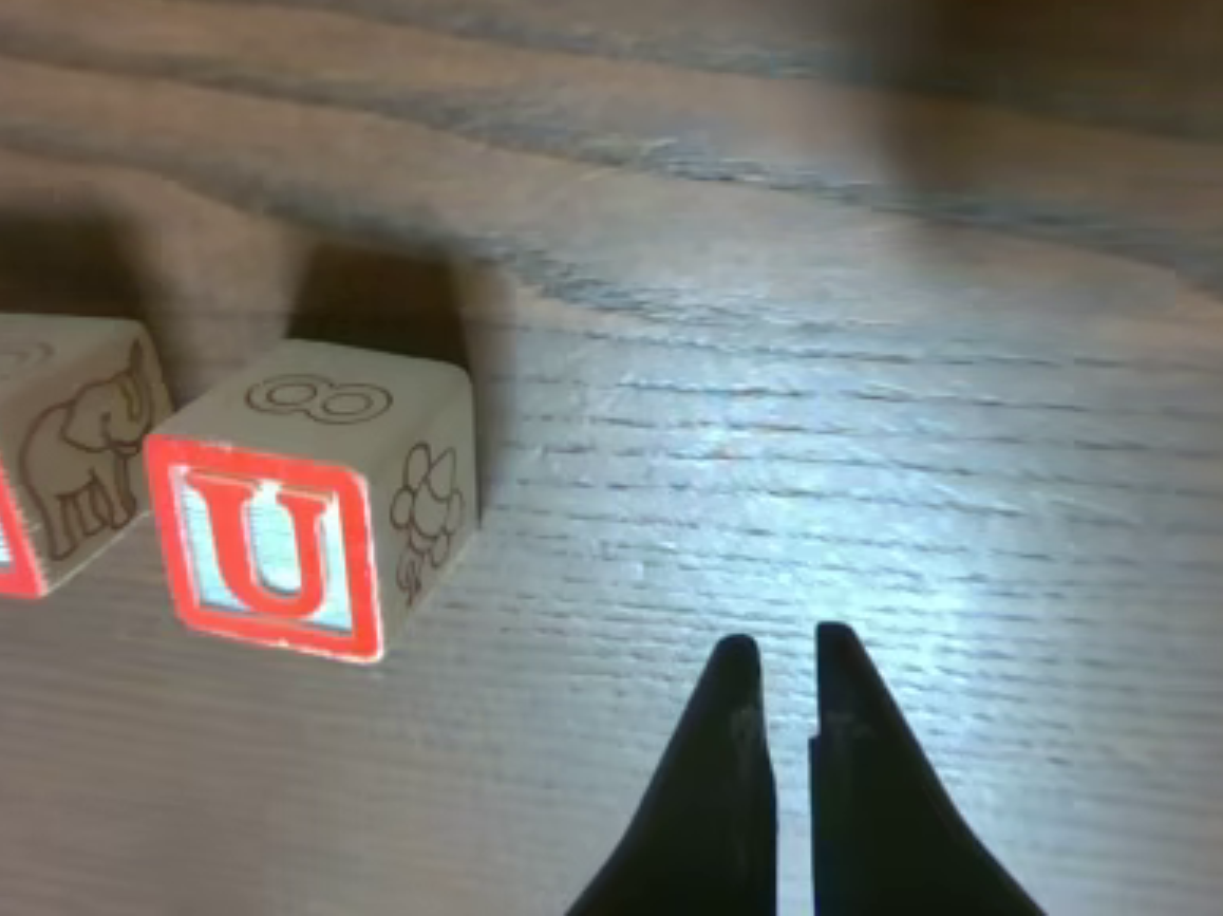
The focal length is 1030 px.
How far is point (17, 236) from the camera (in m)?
0.15
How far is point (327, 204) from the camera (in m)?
0.14
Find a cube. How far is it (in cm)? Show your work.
Pixel: (315, 461)
Edges: (149, 469), (474, 525)
Size in the image = sqrt((474 - 149)^2 + (525 - 469)^2) = 330 px
Physical size: about 4.2 cm
Distance = focal length * physical size / size in the image = 1030 * 4.2 / 330 = 13.1 cm
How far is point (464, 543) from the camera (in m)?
0.15
